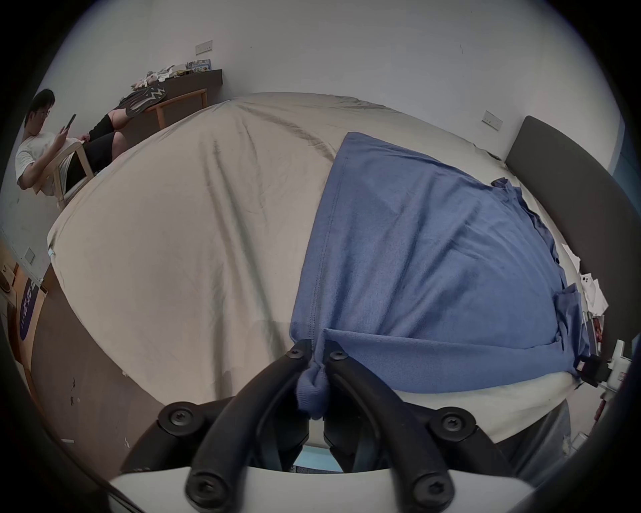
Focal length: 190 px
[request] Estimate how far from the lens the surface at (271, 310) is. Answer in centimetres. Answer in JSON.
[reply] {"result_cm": 14.4}
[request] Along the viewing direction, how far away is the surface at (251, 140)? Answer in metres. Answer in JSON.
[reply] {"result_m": 0.338}
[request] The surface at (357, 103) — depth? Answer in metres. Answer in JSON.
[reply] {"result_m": 0.846}
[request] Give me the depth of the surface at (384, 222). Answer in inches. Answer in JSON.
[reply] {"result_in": 8.6}
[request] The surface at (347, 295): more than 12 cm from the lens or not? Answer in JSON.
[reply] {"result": true}
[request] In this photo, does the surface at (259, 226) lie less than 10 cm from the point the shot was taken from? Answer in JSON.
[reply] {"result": false}
